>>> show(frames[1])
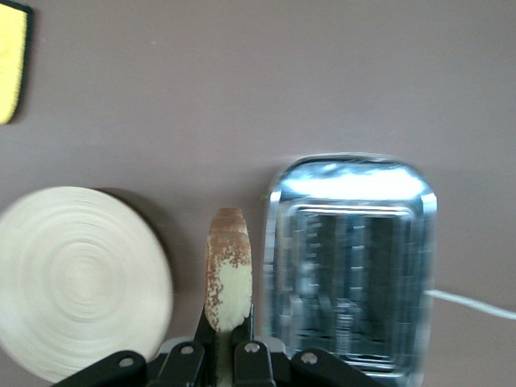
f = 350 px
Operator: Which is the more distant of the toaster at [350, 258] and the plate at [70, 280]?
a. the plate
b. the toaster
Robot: a. the plate
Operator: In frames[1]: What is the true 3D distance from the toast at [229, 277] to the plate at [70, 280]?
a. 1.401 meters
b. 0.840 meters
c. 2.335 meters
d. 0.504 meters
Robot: d. 0.504 meters
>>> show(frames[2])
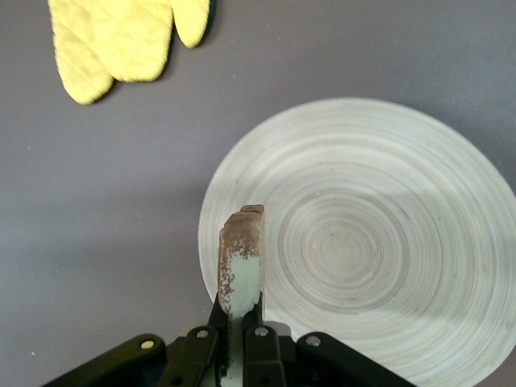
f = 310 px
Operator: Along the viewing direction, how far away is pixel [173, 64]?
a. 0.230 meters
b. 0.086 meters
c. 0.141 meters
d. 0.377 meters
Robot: d. 0.377 meters
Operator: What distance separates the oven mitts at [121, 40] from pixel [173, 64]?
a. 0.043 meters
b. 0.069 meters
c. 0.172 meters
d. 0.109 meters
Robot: b. 0.069 meters
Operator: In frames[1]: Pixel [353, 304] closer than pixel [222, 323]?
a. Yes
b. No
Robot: b. No
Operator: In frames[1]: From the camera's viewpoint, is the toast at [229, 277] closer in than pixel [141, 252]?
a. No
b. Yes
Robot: b. Yes
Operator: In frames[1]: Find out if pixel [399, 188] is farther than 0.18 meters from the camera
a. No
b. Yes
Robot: b. Yes
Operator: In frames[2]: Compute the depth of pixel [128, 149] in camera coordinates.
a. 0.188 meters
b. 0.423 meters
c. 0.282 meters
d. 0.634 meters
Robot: b. 0.423 meters
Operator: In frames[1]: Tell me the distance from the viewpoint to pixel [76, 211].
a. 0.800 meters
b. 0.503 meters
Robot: b. 0.503 meters
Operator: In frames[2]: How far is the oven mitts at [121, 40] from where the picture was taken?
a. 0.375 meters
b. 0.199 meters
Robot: a. 0.375 meters
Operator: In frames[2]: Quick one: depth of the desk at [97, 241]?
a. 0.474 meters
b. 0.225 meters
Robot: a. 0.474 meters
